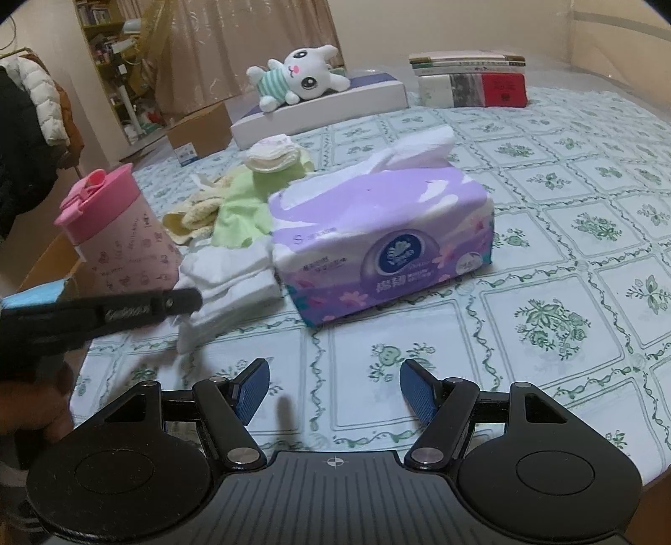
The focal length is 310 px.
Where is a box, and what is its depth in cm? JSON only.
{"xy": [378, 237], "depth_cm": 17.1}
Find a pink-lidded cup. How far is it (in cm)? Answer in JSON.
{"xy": [108, 220], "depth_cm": 20.1}
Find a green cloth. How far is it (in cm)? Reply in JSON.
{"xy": [243, 220], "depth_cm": 29.4}
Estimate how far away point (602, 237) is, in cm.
19.4
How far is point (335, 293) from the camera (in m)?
0.188
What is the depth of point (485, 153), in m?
0.338
